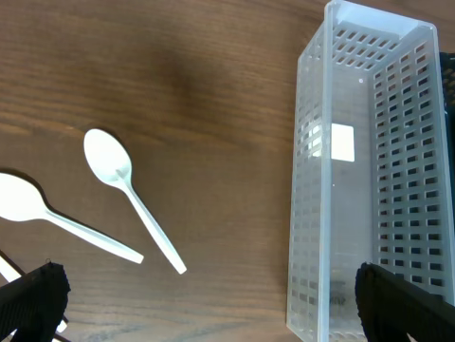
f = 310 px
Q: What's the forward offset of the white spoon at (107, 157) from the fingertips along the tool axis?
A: Approx. 21.7 cm.
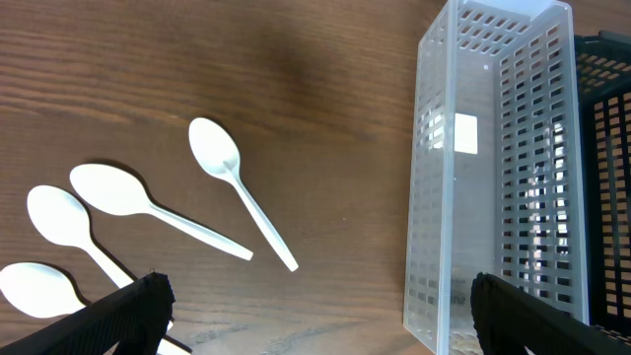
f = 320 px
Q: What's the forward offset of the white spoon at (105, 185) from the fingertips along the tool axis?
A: Approx. 18.2 cm.
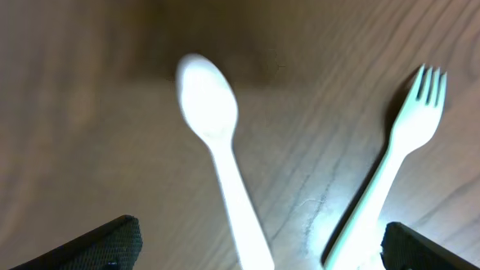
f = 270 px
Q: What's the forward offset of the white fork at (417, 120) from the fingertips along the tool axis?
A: Approx. 8.4 cm.
